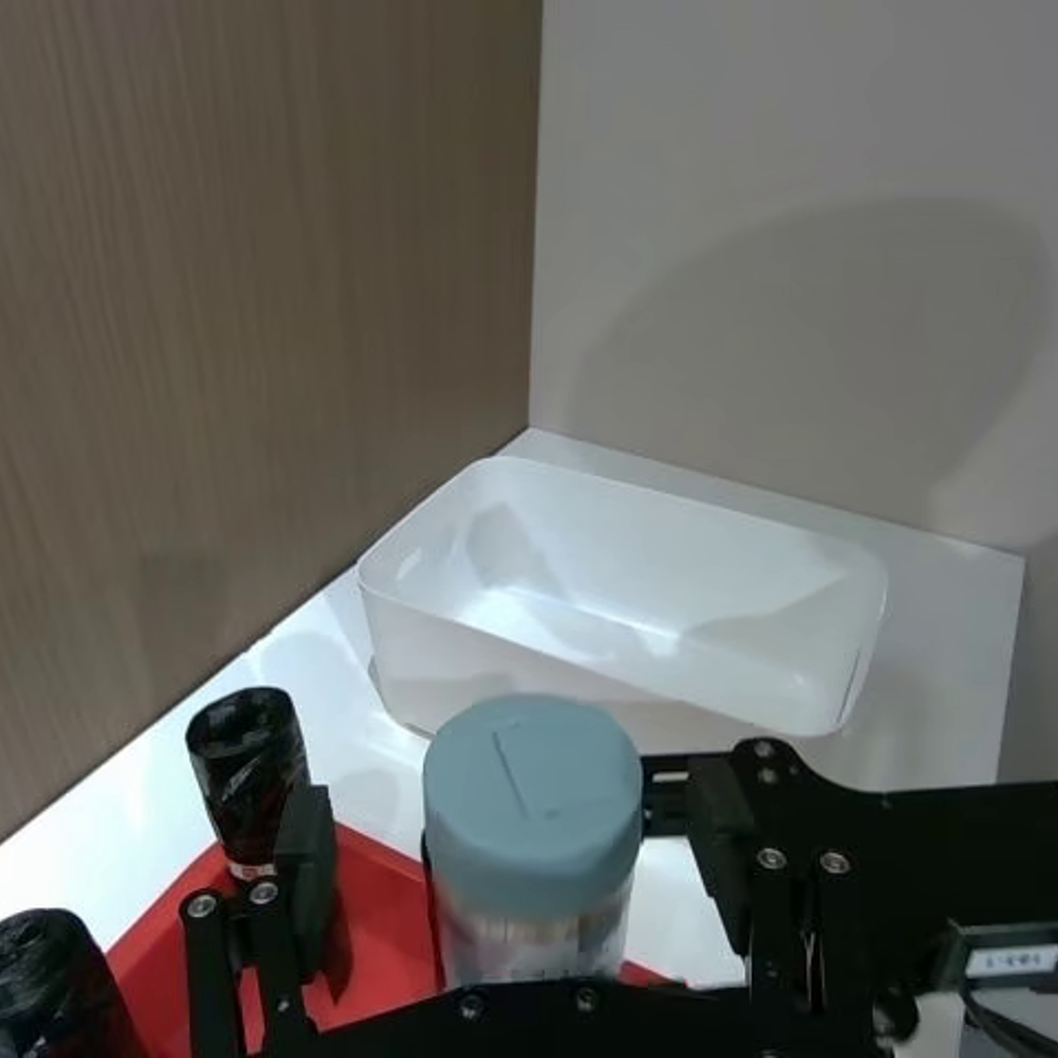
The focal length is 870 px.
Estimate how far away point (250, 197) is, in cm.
53.7
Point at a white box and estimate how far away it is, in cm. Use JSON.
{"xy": [715, 627], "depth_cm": 64.3}
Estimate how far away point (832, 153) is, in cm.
69.0
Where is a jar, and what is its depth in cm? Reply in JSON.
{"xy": [532, 776], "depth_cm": 18.8}
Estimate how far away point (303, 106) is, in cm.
55.2
